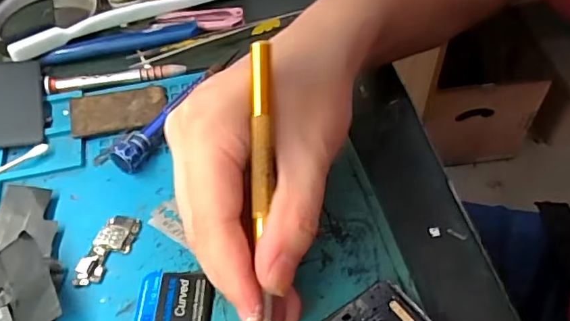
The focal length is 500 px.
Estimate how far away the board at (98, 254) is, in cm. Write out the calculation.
Edges: (129, 217), (81, 288)
True span ≈ 4.5 cm
Span in the image = √((129 - 81)² + (288 - 217)²) = 86 px
Depth = focal length × true span / span in the image = 500 × 4.5 / 86 = 26.2 cm
